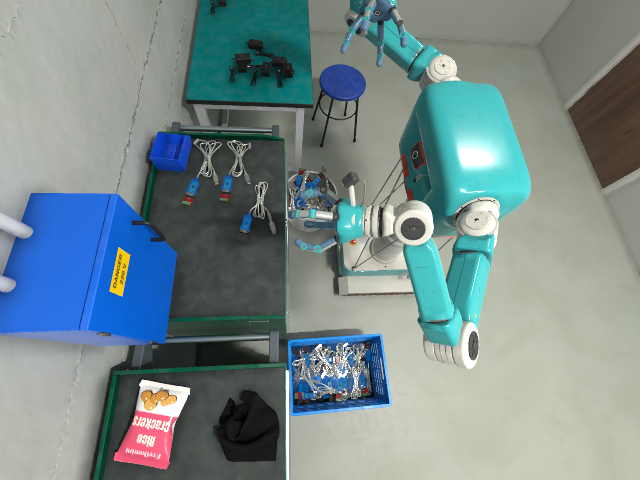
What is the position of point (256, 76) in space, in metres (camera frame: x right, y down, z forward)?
(-0.301, -0.775, 1.470)

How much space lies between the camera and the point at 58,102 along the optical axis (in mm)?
680

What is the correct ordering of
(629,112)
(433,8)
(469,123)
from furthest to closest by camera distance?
1. (433,8)
2. (629,112)
3. (469,123)

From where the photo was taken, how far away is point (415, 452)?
1602 mm

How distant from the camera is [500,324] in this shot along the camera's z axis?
6.233ft

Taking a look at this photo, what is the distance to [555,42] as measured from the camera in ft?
9.075

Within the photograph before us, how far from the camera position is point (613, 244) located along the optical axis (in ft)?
7.204

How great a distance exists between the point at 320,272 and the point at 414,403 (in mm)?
888

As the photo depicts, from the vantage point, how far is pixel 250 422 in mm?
823

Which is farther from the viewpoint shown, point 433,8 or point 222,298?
point 433,8

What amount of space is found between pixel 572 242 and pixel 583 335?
639mm

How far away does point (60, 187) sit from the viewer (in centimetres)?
68.4

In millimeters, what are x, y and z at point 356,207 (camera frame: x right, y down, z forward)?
(66, -59, 565)

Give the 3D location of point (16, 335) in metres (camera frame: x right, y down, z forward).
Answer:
(-0.536, 0.169, 0.547)

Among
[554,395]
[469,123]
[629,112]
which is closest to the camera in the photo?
[469,123]

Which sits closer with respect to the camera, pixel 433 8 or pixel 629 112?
pixel 629 112

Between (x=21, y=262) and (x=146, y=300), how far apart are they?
0.246 m

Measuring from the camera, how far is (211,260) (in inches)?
38.85

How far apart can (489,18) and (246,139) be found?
2.806 m

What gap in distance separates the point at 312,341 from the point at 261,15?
172.9 cm

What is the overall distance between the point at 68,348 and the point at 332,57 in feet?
8.938

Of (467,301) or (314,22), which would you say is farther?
(314,22)

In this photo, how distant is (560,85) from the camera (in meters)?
2.719
